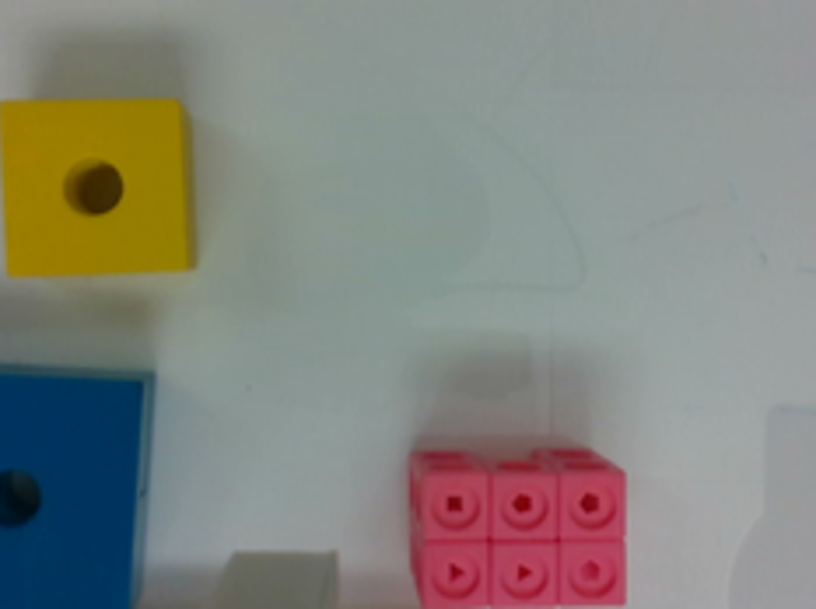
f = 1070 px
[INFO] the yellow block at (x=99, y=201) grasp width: 5.1 centimetres
